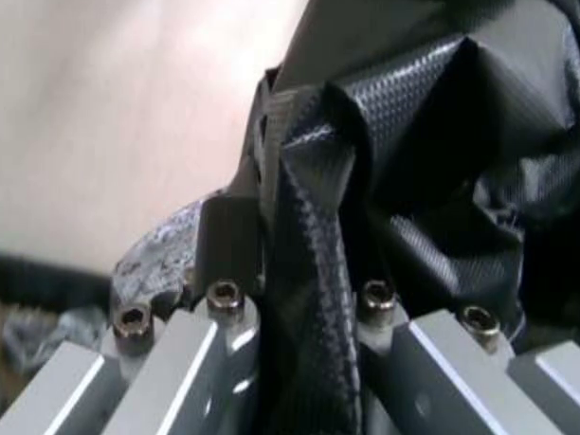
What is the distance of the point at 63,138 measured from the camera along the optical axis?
1.203ft

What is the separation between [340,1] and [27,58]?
29.4 centimetres

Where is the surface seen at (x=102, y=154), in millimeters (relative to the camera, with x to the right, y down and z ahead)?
(-164, -41, 386)

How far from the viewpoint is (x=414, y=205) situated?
0.119m

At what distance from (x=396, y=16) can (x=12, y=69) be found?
318 millimetres

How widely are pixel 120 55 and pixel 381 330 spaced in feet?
1.006

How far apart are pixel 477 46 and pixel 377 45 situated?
2.3cm

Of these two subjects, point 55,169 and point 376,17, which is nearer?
point 376,17

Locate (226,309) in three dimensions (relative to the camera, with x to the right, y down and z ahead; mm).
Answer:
(-13, 14, 94)

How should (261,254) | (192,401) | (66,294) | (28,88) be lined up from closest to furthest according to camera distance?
(192,401), (261,254), (28,88), (66,294)

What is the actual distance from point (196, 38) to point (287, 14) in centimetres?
7.4

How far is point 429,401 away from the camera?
8.5 cm

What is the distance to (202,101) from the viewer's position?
386mm

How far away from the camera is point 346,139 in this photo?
0.343 ft

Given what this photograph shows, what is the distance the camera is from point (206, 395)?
0.082m

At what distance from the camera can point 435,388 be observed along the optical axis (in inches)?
3.27

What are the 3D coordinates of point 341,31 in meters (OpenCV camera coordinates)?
(0.013, -0.035, 0.115)

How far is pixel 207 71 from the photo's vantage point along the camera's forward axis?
37.1 centimetres

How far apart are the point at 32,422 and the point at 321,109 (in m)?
0.072

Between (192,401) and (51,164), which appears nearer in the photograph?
(192,401)

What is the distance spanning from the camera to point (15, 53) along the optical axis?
12.45 inches

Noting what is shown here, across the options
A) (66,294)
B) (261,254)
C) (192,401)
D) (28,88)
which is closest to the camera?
(192,401)

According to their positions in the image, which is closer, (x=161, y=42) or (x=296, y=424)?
(x=296, y=424)
